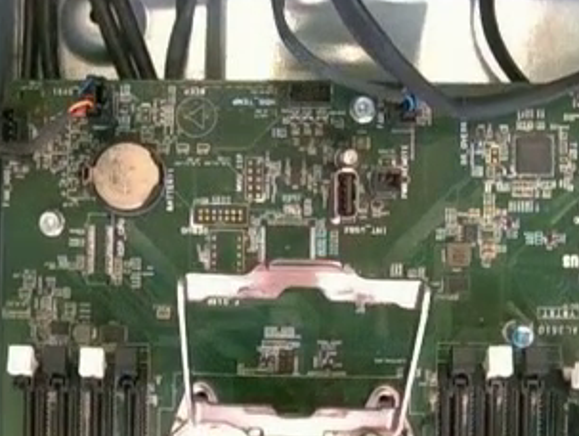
What's the camera's distance to the point at (165, 150)? [inches]
Answer:
Around 9.1 inches.
What's the range from the camera to the point at (35, 100)? [inches]
Answer:
9.1 inches.
Depth to the point at (392, 27), please. [inches]
Answer:
9.7 inches or so.
need distance the point at (274, 392) to the point at (86, 111)
[inches]
Answer:
The distance is about 3.9 inches.
Tell me the distance between the camera and the point at (86, 111). [inches]
Answer:
8.4 inches, roughly.
Distance of the point at (404, 174) from the lens? [inches]
Answer:
It's 9.1 inches away.
From the camera, how far is the point at (274, 392)? [inches]
Answer:
Somewhere near 8.9 inches.
